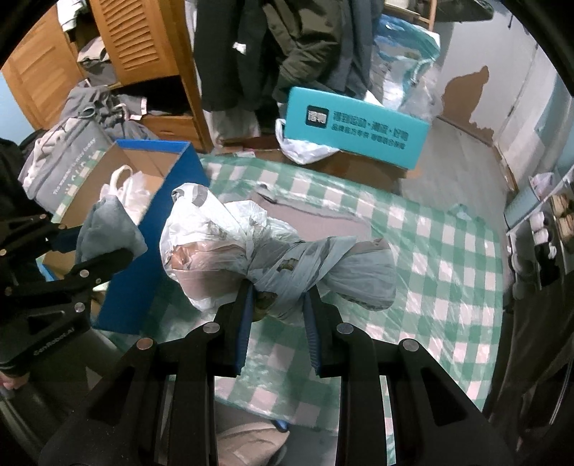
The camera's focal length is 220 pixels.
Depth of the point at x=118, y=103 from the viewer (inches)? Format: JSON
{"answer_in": 28.5}
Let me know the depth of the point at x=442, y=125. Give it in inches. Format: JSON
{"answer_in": 42.7}
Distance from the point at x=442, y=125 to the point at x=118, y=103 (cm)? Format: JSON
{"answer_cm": 195.4}
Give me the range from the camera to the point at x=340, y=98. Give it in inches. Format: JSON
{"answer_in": 16.1}
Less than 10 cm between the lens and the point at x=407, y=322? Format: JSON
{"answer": false}
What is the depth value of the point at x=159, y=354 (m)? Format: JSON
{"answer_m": 0.064}
